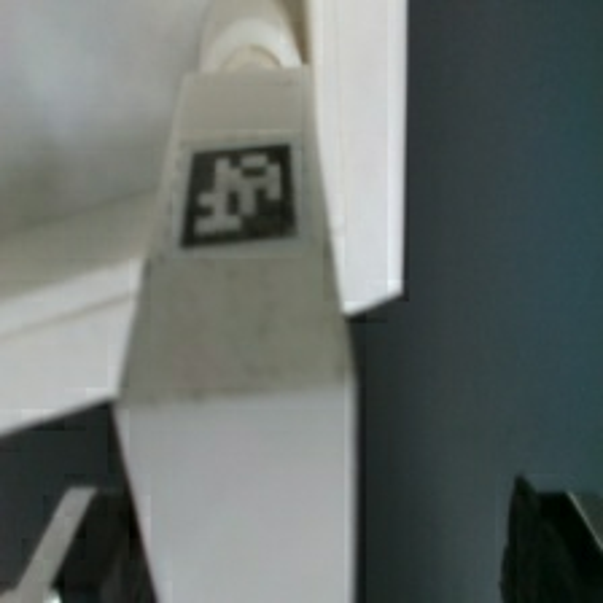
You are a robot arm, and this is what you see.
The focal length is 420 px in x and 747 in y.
> Guess how far point <30, 65> is from the lens.
138 millimetres
> Say how much deeper point <407, 28> sits than point <259, 149>.
69 millimetres
> Say which is more distant from the camera: point <84, 63> or point <483, 367>.
point <483, 367>
> Checking: how far is point <141, 111> from my camera right now?
148 millimetres
> Estimate how far from the lens point <550, 437> is.
244 millimetres
> What distance is there between point <30, 65> and point <550, 437>?
267 millimetres
